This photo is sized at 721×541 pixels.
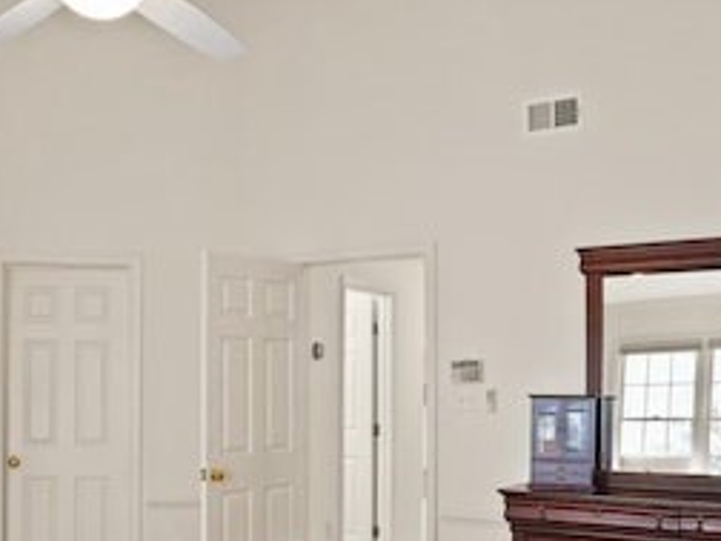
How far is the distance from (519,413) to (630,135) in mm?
1240

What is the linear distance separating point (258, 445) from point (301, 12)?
2.17m

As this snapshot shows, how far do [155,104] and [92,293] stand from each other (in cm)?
102

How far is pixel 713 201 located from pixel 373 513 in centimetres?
376

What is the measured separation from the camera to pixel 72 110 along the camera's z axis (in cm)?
517

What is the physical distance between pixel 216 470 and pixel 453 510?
1.11 meters

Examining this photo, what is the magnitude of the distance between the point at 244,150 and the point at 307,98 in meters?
0.43

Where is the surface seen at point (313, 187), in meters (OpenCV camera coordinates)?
(-0.25, -0.40, 5.12)

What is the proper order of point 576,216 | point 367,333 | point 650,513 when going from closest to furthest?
point 650,513, point 576,216, point 367,333

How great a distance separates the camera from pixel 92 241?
5.11m

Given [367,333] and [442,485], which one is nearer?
[442,485]

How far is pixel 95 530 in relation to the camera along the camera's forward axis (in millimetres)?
4937

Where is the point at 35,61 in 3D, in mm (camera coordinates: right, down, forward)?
(-1659, -1053, 5156)

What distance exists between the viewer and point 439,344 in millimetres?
4680

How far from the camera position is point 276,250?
5166 mm

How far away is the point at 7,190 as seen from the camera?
507 cm

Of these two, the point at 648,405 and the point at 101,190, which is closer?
the point at 648,405

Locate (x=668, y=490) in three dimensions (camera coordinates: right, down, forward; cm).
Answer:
(119, 87, 399)

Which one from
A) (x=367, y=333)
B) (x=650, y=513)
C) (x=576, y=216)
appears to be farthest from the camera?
(x=367, y=333)

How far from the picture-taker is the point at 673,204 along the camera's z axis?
4.27 metres

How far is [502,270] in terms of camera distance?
459 centimetres

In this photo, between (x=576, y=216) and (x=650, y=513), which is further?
(x=576, y=216)

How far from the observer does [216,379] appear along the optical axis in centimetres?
471
